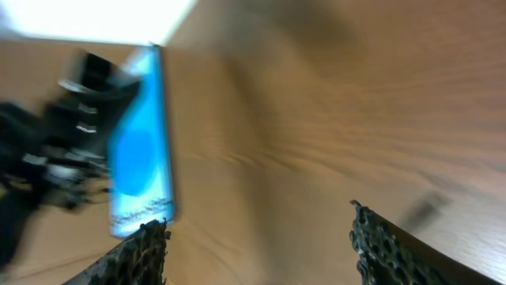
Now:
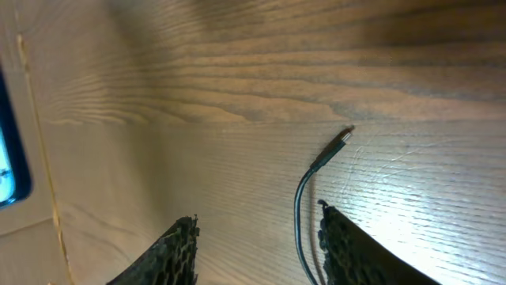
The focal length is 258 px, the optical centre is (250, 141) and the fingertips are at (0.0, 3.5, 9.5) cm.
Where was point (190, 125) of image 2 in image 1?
[296, 173]
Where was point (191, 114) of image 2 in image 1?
[296, 165]
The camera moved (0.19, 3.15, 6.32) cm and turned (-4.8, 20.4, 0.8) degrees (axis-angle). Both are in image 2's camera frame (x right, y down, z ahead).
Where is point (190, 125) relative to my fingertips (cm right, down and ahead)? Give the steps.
In image 1: (296, 173)
Lens distortion: small
With the camera's turn undone = (296, 173) rotated by (4.8, -20.4, -0.8) degrees = (203, 151)
Disparity in y = 151 - 125 = 26 px
Pixels from centre = 151 - 141 = 10 px
Depth = (focal length * move down - pixels from centre * move ahead) / disparity = (258 * 3.15 - 10 * 6.32) / 26 = (812.7 - 63.2) / 26 = 749.5 / 26 = 28.8 cm
Right of the camera = (x - centre x) * depth / focal length = (190 - 250) * 28.8 / 258 = -6.7 cm
Down from the camera = (y - centre y) * depth / focal length = (125 - 141) * 28.8 / 258 = -1.8 cm
Offset = (right, down, depth) - fingertips = (-6.7, -1.8, 28.8) - (0.0, 3.5, 9.5) = (-6.7, -5.3, 19.3) cm
If I closed now, would that point be between the fingertips? no
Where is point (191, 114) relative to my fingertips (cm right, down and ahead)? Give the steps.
In image 1: (296, 165)
Lens distortion: small
With the camera's turn undone = (296, 165) rotated by (4.8, -20.4, -0.8) degrees = (203, 143)
Disparity in y = 143 - 114 = 29 px
Pixels from centre = 143 - 141 = 2 px
Depth = (focal length * move down - pixels from centre * move ahead) / disparity = (258 * 3.15 - 2 * 6.32) / 29 = (812.7 - 12.64) / 29 = 800.06 / 29 = 27.6 cm
Right of the camera = (x - centre x) * depth / focal length = (191 - 250) * 27.6 / 258 = -6.3 cm
Down from the camera = (y - centre y) * depth / focal length = (114 - 141) * 27.6 / 258 = -2.9 cm
Offset = (right, down, depth) - fingertips = (-6.3, -2.9, 27.6) - (0.0, 3.5, 9.5) = (-6.3, -6.4, 18.1) cm
If I closed now, would that point be between the fingertips? no
